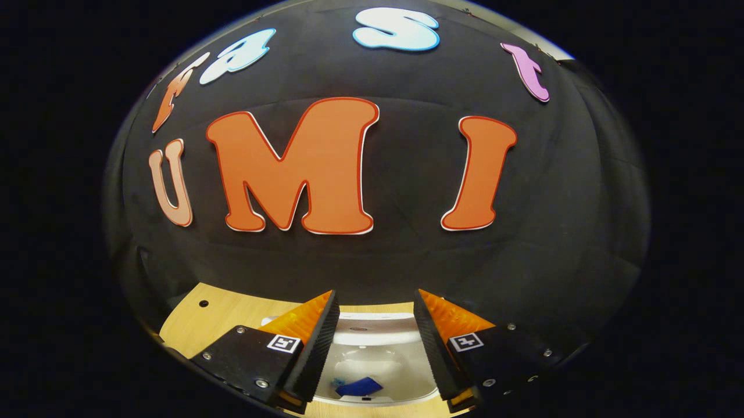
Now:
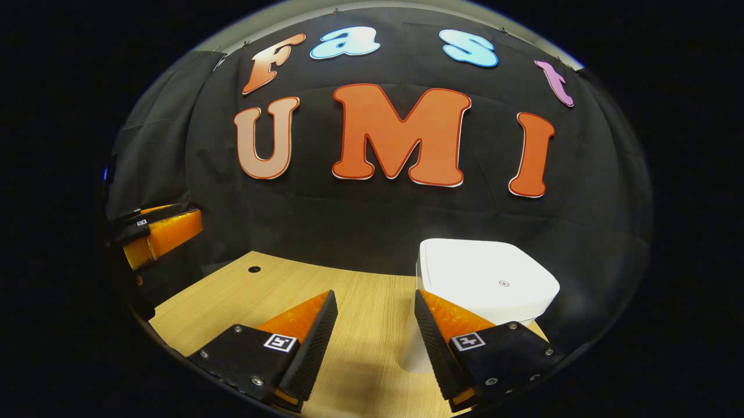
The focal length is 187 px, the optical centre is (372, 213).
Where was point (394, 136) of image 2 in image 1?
[275, 180]
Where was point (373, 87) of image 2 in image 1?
[244, 116]
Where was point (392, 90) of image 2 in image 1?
[267, 115]
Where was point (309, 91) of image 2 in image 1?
[194, 128]
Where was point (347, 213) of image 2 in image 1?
[257, 260]
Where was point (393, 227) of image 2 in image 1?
[304, 272]
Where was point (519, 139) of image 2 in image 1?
[461, 156]
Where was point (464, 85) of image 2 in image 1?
[374, 85]
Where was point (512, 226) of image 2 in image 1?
[450, 260]
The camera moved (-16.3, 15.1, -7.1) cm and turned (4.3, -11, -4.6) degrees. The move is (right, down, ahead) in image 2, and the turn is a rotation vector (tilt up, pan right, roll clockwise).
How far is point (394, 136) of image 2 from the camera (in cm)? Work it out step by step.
Match in image 1: (275, 180)
Lens distortion: too large to triangulate
Depth by eye ≈ 40.7 cm
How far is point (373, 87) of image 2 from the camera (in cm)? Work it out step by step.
Match in image 1: (244, 116)
Lens distortion: too large to triangulate
Depth by eye ≈ 35.4 cm
